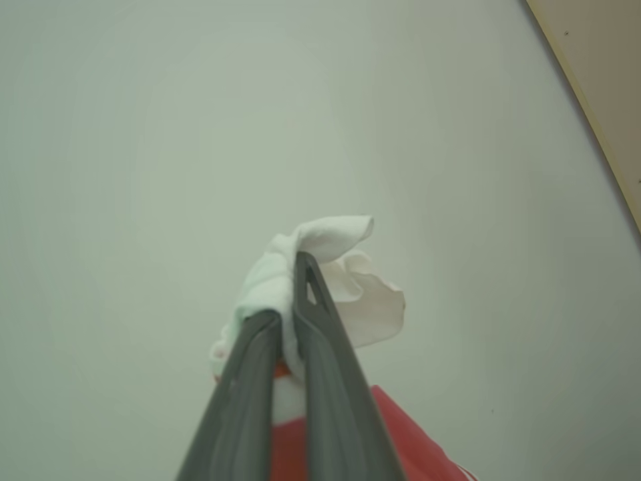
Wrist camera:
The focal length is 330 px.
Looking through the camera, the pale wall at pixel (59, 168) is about 39.4 cm away.
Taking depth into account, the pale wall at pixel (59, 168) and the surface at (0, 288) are 16.7 cm apart.
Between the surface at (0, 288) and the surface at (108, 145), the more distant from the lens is the surface at (108, 145).
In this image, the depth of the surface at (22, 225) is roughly 36.3 cm.
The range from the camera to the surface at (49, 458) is 31.1 cm.
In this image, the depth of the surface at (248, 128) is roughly 49.0 cm.
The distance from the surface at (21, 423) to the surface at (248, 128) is 47.1 cm.
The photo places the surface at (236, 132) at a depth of 48.2 cm.
